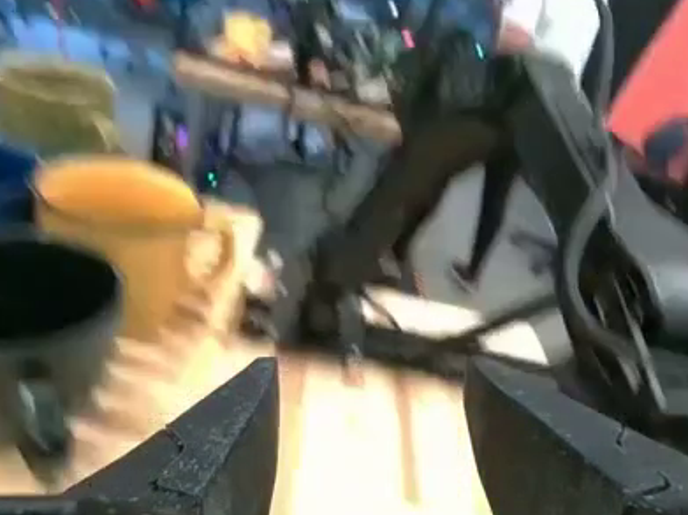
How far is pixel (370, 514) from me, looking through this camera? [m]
0.55 meters
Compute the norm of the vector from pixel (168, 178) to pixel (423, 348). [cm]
46 centimeters
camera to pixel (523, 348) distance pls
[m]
0.88 meters
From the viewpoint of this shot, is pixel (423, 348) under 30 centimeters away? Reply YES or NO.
NO
